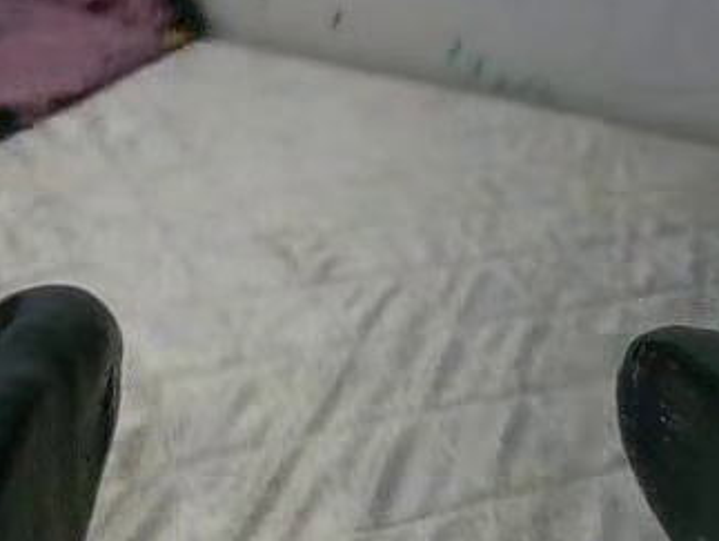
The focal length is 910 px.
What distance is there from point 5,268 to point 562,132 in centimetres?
75.0

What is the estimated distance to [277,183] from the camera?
1011mm

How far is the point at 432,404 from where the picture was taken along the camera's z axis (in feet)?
2.322

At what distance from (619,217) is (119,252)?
0.552 meters

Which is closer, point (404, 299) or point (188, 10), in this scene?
point (404, 299)

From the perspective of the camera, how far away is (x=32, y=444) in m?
0.070

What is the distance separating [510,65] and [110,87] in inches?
22.32

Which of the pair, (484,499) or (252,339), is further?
(252,339)

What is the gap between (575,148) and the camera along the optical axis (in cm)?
118.9

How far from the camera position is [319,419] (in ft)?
2.221

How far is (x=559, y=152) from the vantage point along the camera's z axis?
1169mm

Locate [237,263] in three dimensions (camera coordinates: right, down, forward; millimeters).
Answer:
(-118, -6, 858)

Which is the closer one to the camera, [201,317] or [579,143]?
[201,317]

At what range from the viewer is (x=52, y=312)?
91 mm

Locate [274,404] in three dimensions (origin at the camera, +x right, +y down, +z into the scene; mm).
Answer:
(-66, 103, 687)

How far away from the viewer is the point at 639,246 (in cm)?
97.5

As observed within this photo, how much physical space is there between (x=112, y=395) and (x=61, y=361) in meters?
0.021

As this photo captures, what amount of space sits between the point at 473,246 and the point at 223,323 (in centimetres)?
29.4

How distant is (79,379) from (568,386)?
69.7cm

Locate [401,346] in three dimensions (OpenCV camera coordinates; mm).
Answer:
(35, 65, 770)

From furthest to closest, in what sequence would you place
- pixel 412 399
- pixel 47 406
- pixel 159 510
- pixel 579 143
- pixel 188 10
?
1. pixel 188 10
2. pixel 579 143
3. pixel 412 399
4. pixel 159 510
5. pixel 47 406

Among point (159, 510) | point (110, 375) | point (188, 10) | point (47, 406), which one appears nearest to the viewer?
point (47, 406)

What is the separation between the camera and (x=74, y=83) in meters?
1.152
